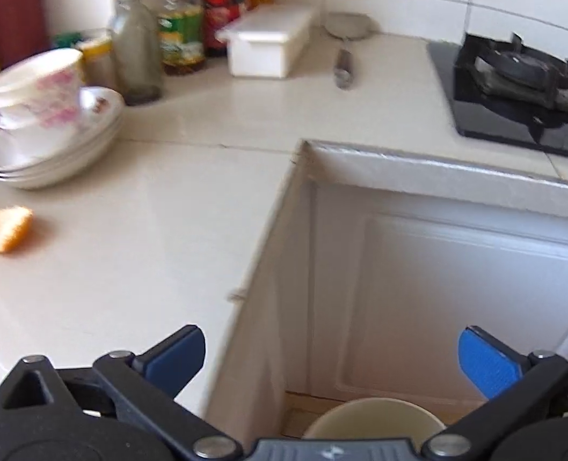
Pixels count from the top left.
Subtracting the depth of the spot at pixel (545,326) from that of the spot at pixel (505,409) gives -53.1 centimetres.
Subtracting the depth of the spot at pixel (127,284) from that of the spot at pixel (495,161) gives 12.0 centimetres.
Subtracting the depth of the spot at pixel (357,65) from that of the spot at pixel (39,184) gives -26.6 centimetres.
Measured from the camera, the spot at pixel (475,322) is 63.1 centimetres away.
